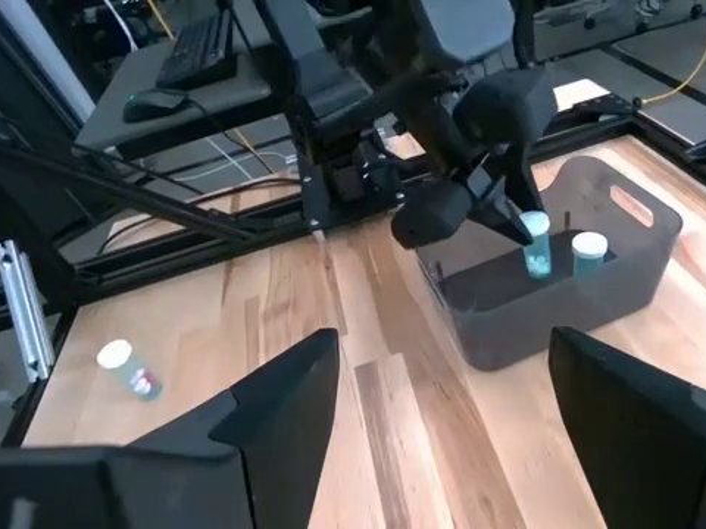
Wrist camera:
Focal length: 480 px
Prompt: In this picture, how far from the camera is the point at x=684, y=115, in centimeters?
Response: 196.9 cm

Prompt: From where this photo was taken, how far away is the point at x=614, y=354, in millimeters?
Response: 83 mm

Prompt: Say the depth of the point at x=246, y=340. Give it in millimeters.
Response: 483 mm

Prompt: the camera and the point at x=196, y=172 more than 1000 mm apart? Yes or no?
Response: yes

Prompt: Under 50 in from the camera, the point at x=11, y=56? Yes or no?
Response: no

